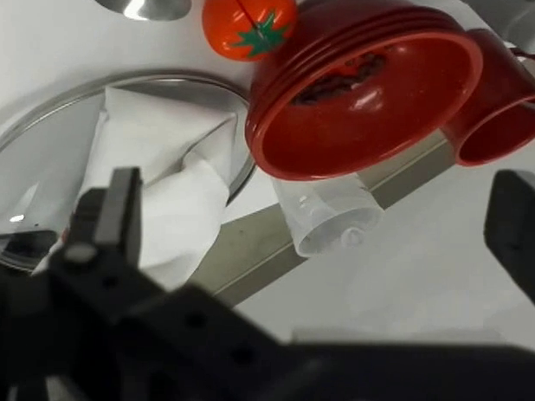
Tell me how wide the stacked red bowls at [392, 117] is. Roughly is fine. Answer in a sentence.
The real width of the stacked red bowls at [392, 117] is roughly 148 mm.

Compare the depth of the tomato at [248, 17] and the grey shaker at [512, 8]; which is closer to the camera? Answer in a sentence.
Of the tomato at [248, 17] and the grey shaker at [512, 8], the lower depth value goes to the tomato.

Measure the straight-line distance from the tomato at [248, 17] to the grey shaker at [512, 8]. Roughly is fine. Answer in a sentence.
The distance of the tomato at [248, 17] from the grey shaker at [512, 8] is about 196 mm.

